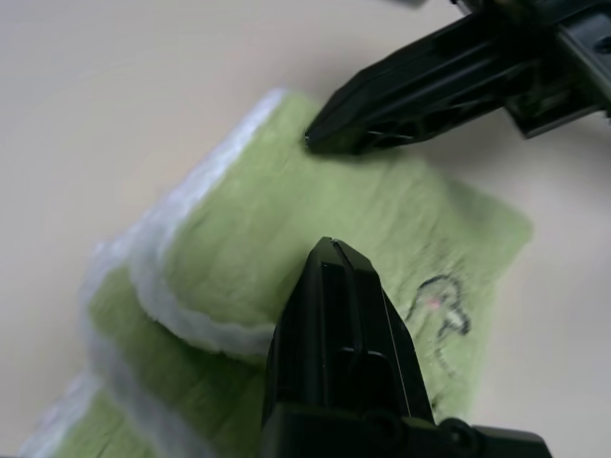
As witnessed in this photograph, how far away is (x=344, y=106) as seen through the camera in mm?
153

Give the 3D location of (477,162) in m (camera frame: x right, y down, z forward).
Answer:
(0.081, -0.031, 0.183)

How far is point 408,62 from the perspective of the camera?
142mm

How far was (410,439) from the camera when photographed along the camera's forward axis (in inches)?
2.47

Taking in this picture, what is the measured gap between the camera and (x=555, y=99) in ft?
0.453

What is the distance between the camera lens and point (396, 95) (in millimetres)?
142

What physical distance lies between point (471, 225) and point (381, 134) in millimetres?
55

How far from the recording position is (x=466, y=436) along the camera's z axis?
6.5cm

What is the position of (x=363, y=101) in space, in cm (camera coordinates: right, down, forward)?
(2.2, -4.8, 14.7)

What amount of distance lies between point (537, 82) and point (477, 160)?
0.053 meters

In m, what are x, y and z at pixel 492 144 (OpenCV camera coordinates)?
(0.091, -0.041, 0.189)

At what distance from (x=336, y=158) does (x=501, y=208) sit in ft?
0.249

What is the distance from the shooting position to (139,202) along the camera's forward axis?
0.494 feet

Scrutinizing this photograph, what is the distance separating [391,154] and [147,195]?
0.345 feet

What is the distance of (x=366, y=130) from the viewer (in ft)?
0.501

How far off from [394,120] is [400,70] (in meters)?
0.018

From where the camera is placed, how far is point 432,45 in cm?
14.0

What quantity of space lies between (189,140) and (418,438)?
142 mm
